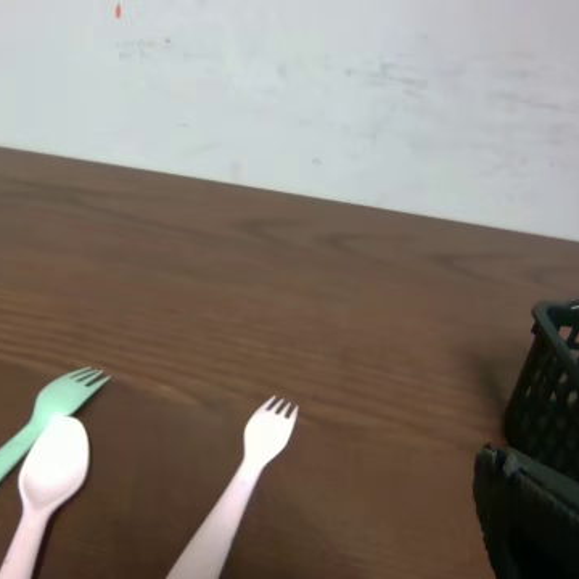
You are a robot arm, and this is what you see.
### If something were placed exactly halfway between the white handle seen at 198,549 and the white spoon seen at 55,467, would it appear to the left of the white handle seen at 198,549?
yes

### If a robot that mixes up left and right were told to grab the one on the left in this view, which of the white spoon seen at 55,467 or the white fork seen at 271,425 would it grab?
the white fork

